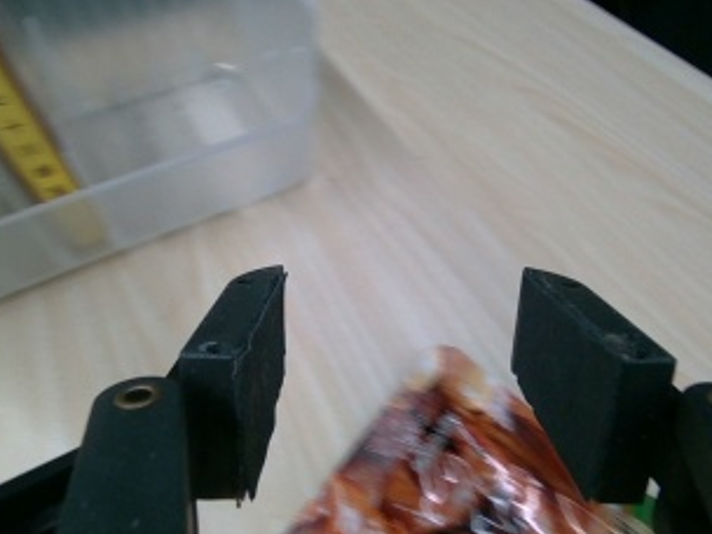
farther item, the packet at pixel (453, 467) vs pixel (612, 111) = pixel (612, 111)
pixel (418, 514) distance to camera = 17.3cm
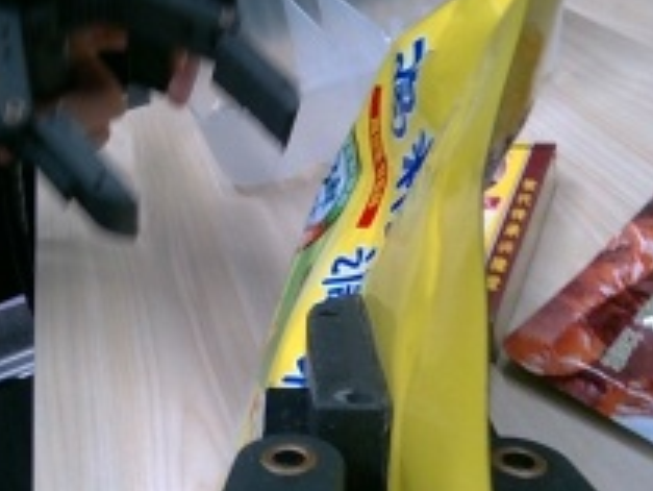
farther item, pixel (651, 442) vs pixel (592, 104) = pixel (592, 104)
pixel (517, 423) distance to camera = 24.2cm
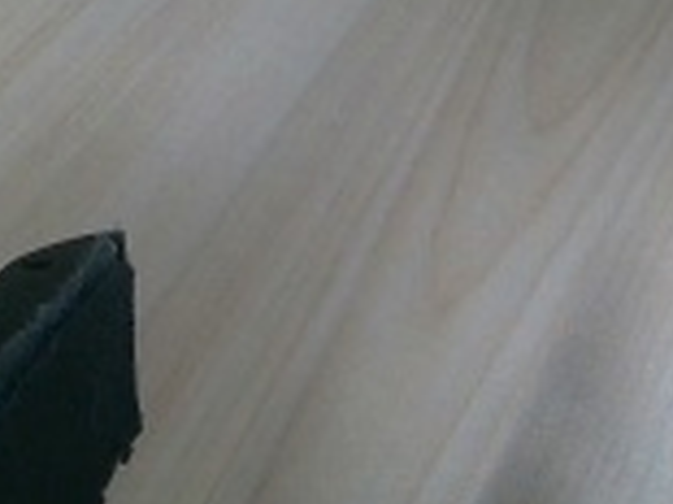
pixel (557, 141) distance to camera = 16.3cm
